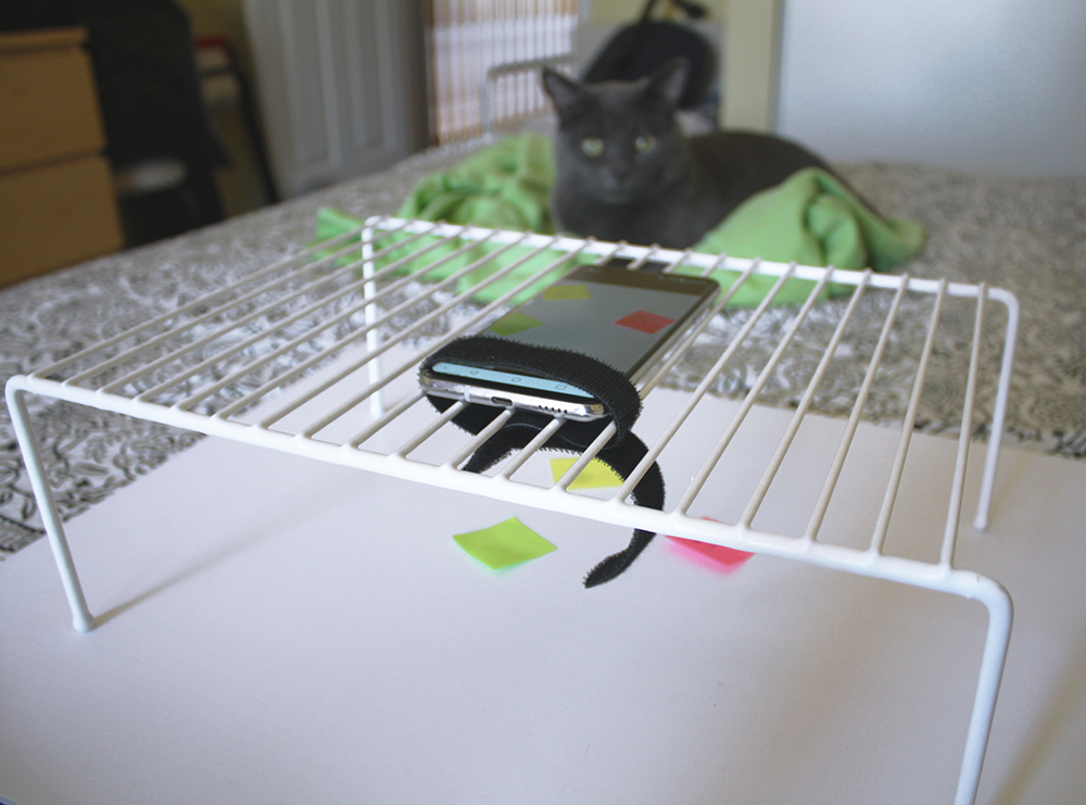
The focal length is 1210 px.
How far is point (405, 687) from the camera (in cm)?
51.5
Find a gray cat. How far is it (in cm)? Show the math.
Pixel: (652, 163)
Edge pixels: (556, 148), (828, 170)
Span in the image = sqrt((828 - 556)**2 + (170 - 148)**2) = 273 px
True span ~ 20.5 cm
Distance from the camera = focal length * true span / span in the image = 1210 * 20.5 / 273 = 90.9 cm
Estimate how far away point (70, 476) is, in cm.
63.5
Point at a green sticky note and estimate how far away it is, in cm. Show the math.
Pixel: (504, 544)
Edge pixels: (456, 543), (553, 545)
Span in the image = sqrt((553 - 456)**2 + (545 - 543)**2) = 97 px
True span ~ 4.8 cm
Distance from the camera = focal length * true span / span in the image = 1210 * 4.8 / 97 = 59.9 cm
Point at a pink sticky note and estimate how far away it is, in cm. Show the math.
Pixel: (711, 554)
Edge pixels: (668, 538), (743, 563)
Span in the image = sqrt((743 - 668)**2 + (563 - 538)**2) = 79 px
True span ~ 3.9 cm
Distance from the camera = focal length * true span / span in the image = 1210 * 3.9 / 79 = 59.7 cm
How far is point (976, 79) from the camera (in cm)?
126.3
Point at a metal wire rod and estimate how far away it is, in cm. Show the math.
Pixel: (963, 437)
Edge pixels: (946, 565), (983, 282)
Span in the image = sqrt((983 - 946)**2 + (565 - 282)**2) = 285 px
True span ~ 10.5 cm
Distance from the camera = focal length * true span / span in the image = 1210 * 10.5 / 285 = 44.6 cm
